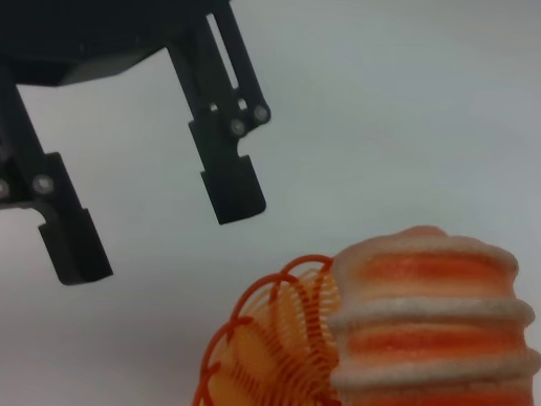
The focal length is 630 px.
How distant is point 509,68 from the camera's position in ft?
1.541

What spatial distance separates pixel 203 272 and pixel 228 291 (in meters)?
0.016

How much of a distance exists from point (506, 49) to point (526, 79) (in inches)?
1.24

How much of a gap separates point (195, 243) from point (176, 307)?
0.038 m

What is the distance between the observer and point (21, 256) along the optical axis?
0.307 m

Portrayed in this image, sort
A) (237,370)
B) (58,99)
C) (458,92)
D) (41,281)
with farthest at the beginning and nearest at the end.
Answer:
(458,92) > (58,99) > (41,281) > (237,370)

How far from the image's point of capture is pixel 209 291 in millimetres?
315

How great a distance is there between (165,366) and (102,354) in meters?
0.028

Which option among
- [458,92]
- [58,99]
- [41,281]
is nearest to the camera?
[41,281]

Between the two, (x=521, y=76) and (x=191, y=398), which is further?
(x=521, y=76)

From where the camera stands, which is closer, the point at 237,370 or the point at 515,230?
the point at 237,370

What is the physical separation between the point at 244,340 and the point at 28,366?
9.3cm

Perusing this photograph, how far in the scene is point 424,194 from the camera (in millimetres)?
380

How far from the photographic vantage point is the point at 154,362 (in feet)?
0.948

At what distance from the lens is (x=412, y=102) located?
16.81 inches

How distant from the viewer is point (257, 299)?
0.899ft

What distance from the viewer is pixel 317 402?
10.93 inches

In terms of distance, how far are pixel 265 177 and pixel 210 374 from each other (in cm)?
14.3

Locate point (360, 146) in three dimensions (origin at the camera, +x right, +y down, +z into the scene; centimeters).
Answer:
(5.6, -3.5, 39.3)

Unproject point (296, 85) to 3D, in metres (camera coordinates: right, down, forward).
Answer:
(0.017, -0.077, 0.414)

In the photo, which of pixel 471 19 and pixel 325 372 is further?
pixel 471 19

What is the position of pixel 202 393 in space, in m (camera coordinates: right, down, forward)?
(-0.026, 0.073, 0.244)

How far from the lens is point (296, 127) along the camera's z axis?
392 mm
